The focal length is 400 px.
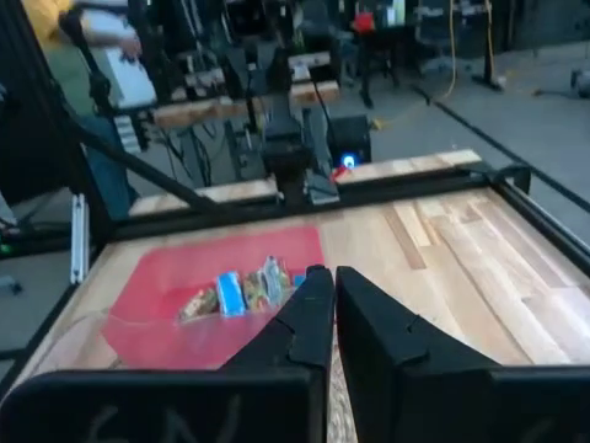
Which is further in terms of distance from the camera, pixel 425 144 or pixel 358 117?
pixel 425 144

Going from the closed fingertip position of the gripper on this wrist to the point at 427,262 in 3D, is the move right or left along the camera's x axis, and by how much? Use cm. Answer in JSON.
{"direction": "right", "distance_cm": 17.7}

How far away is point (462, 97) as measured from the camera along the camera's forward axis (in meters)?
4.052

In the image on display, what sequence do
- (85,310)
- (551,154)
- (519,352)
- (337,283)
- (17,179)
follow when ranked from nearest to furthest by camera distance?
(337,283) < (519,352) < (85,310) < (551,154) < (17,179)

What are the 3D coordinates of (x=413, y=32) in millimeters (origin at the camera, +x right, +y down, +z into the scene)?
(1223, -1942, 4062)

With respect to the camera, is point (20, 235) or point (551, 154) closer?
point (20, 235)

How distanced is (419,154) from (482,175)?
238.2 cm

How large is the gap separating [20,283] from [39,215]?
2.739 feet

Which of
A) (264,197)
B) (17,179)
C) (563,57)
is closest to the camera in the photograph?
(264,197)

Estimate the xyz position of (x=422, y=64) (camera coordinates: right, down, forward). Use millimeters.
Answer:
(1430, -1759, 4437)

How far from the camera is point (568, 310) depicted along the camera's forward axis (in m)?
0.454

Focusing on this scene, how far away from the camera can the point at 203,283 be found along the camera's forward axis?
0.601 m

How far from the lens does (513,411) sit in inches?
1.40

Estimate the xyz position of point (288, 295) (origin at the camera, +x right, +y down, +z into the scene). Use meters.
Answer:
(-0.008, 0.094, 0.506)

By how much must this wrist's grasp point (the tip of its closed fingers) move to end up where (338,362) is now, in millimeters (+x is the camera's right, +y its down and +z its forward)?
(36, 137, 329)

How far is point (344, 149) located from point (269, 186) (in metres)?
1.294

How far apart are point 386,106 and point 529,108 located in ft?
4.368

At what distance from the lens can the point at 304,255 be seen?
590 mm

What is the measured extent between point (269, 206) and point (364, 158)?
144.5 centimetres

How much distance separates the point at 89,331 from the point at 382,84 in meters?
4.840

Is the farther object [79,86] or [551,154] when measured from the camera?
[551,154]

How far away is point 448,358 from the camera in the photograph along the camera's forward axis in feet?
0.200

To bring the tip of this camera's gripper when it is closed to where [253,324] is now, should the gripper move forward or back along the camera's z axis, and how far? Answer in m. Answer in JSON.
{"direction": "forward", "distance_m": 0.313}

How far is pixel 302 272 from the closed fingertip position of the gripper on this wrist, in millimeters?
483

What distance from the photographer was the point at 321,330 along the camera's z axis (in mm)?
70

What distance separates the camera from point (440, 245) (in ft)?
1.965

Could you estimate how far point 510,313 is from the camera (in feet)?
1.523
